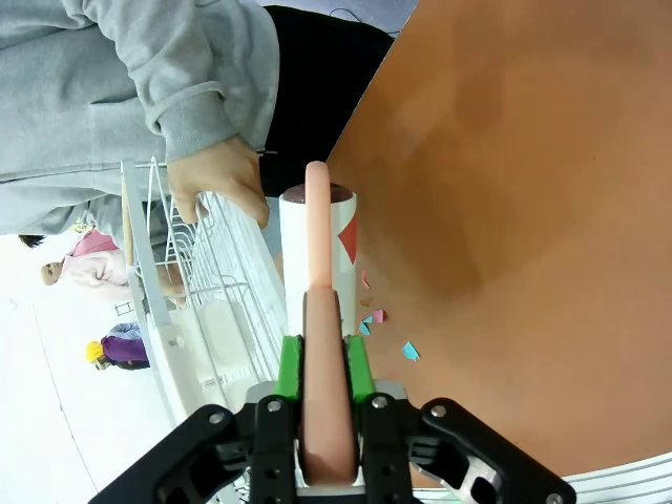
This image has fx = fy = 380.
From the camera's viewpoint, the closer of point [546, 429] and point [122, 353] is point [546, 429].
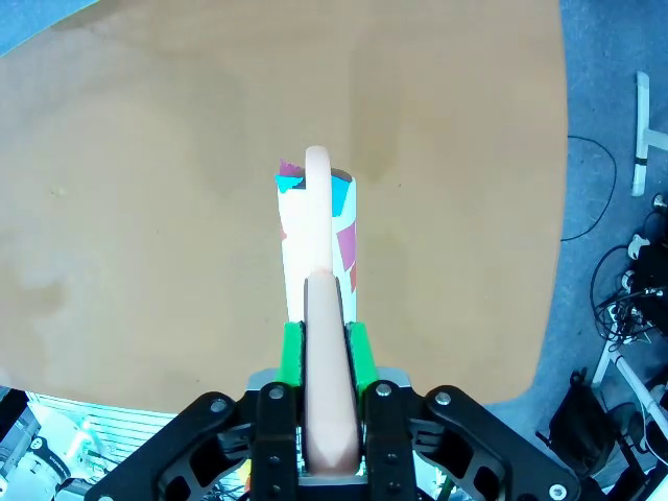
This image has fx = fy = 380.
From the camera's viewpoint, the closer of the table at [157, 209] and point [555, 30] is point [555, 30].
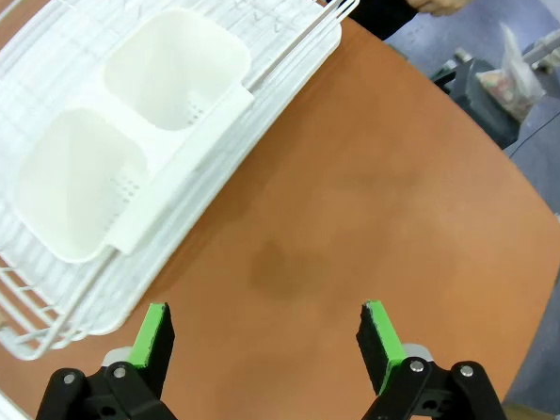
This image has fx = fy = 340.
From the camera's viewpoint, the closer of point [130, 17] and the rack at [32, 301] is the rack at [32, 301].
